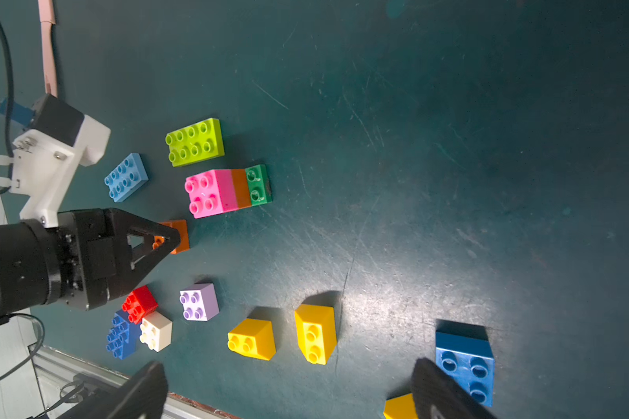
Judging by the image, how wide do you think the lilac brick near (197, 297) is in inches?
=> 1.5 inches
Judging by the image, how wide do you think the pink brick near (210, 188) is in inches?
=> 1.5 inches
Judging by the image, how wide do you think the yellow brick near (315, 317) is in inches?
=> 1.2 inches
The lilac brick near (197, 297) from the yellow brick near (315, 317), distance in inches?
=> 5.1 inches
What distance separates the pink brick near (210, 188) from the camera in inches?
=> 8.1 inches
